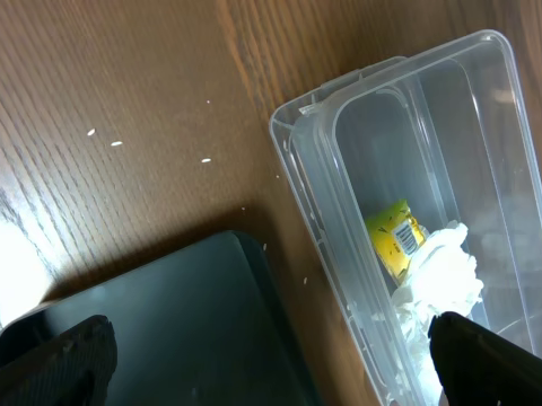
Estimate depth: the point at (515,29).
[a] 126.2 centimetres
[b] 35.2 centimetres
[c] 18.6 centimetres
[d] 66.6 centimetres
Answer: [b]
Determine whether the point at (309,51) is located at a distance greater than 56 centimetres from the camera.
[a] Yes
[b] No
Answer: [b]
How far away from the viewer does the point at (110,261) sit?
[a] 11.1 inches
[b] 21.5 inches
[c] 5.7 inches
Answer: [a]
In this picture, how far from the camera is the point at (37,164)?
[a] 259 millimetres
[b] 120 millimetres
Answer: [a]
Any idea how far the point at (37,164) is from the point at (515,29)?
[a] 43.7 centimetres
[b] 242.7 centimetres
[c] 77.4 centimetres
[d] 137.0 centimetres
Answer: [a]
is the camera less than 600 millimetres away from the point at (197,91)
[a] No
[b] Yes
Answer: [b]
